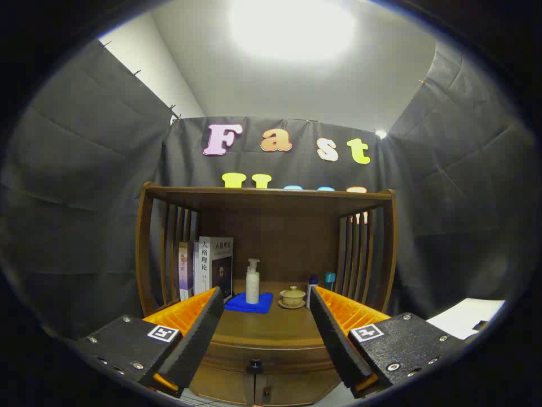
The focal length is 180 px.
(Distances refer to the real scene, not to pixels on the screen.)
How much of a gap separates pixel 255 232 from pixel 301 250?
0.19 meters

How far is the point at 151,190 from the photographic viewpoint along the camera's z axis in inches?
13.88

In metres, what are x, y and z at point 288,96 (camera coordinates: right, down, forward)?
(0.251, -1.660, 2.113)

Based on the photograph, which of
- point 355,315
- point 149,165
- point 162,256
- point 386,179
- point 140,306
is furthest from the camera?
point 386,179

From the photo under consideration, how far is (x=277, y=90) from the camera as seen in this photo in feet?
6.66

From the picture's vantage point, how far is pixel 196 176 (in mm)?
1189

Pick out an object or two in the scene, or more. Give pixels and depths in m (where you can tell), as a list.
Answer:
- countertop (266,325): 0.389 m
- small dark knob (254,364)
- white pump bottle (253,281): 0.526 m
- blue cloth (249,303): 0.505 m
- wooden cabinet (266,237): 0.666 m
- small lidded cup (292,297): 0.492 m

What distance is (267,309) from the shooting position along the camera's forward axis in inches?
18.76

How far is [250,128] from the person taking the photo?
4.335 ft

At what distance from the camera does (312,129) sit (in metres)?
1.34

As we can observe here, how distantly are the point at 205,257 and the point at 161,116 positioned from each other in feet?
4.74

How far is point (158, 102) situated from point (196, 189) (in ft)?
4.84

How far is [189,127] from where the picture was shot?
1282 millimetres

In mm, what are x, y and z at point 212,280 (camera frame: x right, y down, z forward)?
(-160, 240, 445)

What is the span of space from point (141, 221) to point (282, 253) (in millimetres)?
485

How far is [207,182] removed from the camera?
1.18 m

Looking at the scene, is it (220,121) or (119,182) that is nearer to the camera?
(119,182)

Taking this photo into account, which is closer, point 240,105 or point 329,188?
point 329,188
